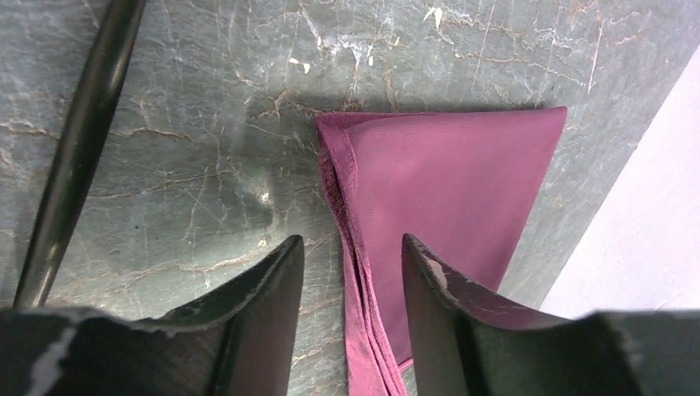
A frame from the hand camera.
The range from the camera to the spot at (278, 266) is 10.8 cm.
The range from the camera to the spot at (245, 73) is 11.7 cm.
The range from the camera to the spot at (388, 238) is 19.5 cm.
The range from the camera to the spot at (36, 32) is 8.2 cm.
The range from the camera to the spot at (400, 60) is 15.9 cm.
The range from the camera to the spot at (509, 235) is 30.7 cm.
